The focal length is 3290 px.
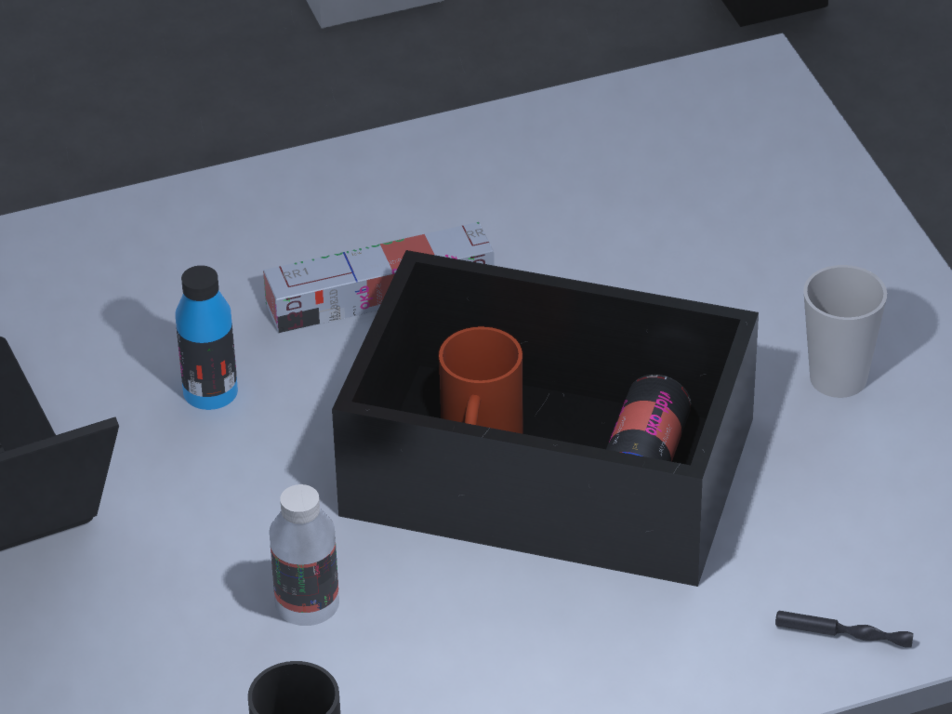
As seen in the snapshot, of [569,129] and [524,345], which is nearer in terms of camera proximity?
[524,345]

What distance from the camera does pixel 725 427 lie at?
8.558ft

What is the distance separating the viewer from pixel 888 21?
14.300ft

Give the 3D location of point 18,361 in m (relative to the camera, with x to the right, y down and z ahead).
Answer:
(-0.393, 0.004, 2.826)

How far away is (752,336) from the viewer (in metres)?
2.666

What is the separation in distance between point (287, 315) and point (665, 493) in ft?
1.441

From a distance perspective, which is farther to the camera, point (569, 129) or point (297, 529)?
point (569, 129)

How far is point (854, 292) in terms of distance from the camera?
2.763 meters

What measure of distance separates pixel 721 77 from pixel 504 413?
1.844ft

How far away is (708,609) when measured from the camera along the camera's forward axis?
2599mm

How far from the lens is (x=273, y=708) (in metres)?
2.433

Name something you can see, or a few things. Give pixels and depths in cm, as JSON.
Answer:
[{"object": "bottle", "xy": [205, 341], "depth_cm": 272.5}]

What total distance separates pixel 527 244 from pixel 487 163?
0.397ft

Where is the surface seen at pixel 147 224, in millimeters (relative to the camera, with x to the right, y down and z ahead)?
(-295, -119, 2958)

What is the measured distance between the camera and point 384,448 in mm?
2613

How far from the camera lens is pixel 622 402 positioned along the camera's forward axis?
2.770m

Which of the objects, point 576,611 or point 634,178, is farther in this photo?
point 634,178

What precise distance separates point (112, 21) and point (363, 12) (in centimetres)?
33.4
